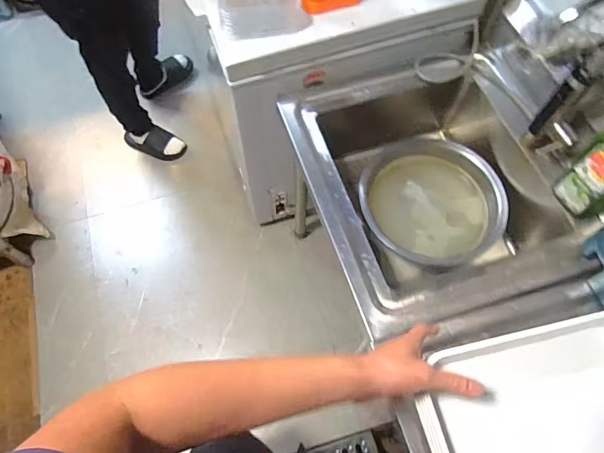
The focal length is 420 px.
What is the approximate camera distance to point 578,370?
566mm

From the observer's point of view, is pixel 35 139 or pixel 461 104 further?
pixel 35 139

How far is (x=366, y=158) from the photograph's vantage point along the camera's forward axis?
1.14 metres

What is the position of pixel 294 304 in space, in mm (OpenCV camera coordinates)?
(-29, 302, 1628)

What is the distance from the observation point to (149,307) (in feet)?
5.38

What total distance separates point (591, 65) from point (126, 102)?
1.61 meters

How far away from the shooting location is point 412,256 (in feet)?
3.44

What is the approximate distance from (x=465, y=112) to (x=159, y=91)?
5.185 ft

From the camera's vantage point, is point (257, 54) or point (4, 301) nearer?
point (257, 54)

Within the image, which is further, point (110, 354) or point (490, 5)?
point (110, 354)

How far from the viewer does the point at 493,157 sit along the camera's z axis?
1.12 m

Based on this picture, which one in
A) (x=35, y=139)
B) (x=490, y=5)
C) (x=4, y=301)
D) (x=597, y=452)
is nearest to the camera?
(x=597, y=452)

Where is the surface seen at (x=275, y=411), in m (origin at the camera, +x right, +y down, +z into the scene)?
(-0.026, 0.179, 0.407)

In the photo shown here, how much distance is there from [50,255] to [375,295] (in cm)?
151.8

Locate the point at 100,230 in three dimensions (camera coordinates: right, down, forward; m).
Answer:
(-0.869, 0.018, 1.784)

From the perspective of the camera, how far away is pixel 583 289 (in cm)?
81.1

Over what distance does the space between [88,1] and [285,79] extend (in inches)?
29.19

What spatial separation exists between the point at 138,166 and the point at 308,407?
5.884ft

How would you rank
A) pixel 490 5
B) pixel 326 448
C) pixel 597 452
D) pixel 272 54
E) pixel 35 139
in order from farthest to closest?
pixel 35 139 → pixel 326 448 → pixel 272 54 → pixel 490 5 → pixel 597 452

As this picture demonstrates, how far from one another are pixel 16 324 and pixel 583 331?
5.912 feet

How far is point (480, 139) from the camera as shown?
1132 mm

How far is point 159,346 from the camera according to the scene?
1.58 m

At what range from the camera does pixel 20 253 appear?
1683mm
